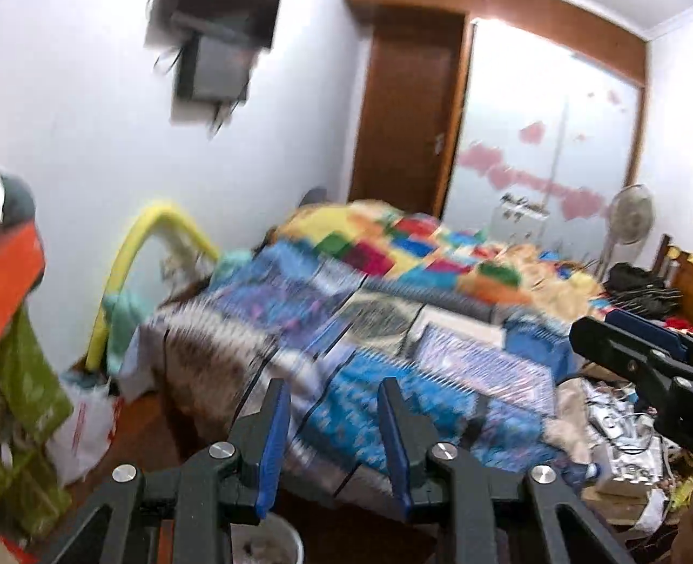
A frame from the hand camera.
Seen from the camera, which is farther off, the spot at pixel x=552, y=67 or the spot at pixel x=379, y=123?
the spot at pixel x=379, y=123
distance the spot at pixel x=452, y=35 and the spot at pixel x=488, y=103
0.97 metres
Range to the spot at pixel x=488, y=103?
2.08 metres
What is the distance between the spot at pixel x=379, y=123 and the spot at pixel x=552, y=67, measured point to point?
1.73 metres
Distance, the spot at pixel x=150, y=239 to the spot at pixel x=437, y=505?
1.41 metres
